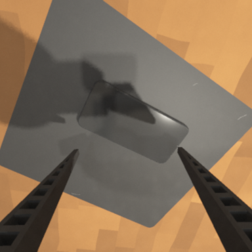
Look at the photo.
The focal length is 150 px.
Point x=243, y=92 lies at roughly 199 mm from the camera.
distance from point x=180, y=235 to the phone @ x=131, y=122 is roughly 259 mm
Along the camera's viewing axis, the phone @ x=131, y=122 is 203 mm out.
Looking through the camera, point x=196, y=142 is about 224 mm away.
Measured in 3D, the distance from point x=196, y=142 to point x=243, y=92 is 86 mm.
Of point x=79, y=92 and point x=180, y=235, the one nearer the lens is point x=79, y=92.
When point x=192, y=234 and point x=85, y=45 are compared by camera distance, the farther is point x=192, y=234.
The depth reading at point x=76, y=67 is 184 mm.
